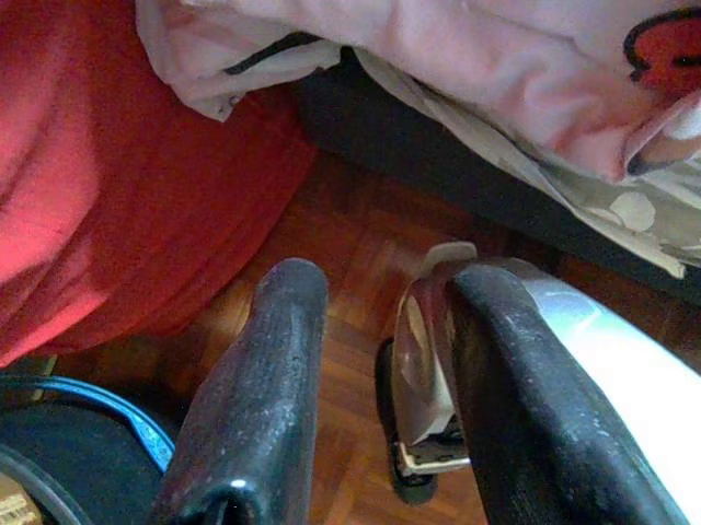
> Which is closer to the camera if you compare the wood floor @ (351, 252) and the spot at (640, 141)?
[a] the spot at (640, 141) [b] the wood floor @ (351, 252)
a
> Not the pixel distance, the real one: how far is the spot at (56, 420) from the spot at (255, 336)?
[a] 25.5 cm [b] 105.1 cm [c] 65.6 cm [d] 40.9 cm
d
> How far away from the viewer does the spot at (255, 336) sit?
[a] 15.5 cm [b] 6.8 cm [c] 10.3 cm
b
> i need the depth for the spot at (56, 420)
[a] 37.4 cm [b] 17.4 cm
a
